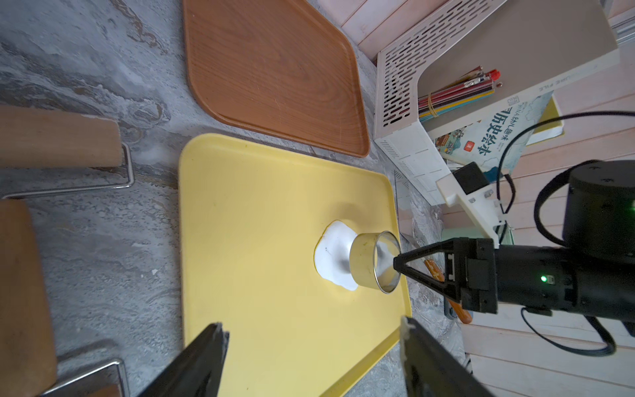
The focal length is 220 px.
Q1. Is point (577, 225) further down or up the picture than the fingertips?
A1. Point (577, 225) is further up in the picture.

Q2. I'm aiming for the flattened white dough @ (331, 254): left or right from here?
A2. With respect to the fingers, the flattened white dough @ (331, 254) is located on the right.

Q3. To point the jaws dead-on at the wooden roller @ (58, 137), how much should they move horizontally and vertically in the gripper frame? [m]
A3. To center the wooden roller @ (58, 137) on the tool axis, the gripper moves 0.14 metres left and 0.06 metres up.

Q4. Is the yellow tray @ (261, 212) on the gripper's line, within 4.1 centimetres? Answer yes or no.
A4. No

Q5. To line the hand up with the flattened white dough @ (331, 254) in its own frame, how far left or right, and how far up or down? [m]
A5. The alignment correction needed for the flattened white dough @ (331, 254) in the end effector's frame is 0.03 metres right and 0.10 metres down.

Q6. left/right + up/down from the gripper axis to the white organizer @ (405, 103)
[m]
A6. The sideways and vertical offset from the gripper's axis to the white organizer @ (405, 103) is 0.18 metres right and 0.06 metres up.

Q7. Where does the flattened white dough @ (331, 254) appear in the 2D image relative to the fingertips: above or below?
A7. In the 2D image, the flattened white dough @ (331, 254) is above the fingertips.

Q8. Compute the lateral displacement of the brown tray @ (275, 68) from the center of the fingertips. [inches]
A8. To line the gripper up with the brown tray @ (275, 68), it needs to move 2 inches left.

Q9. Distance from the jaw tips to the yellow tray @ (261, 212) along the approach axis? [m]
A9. Along where the gripper points, the separation between its tips and the yellow tray @ (261, 212) is 0.14 metres.

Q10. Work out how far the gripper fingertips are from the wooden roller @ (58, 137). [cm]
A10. The wooden roller @ (58, 137) is located 16 centimetres from the end effector's fingertips.

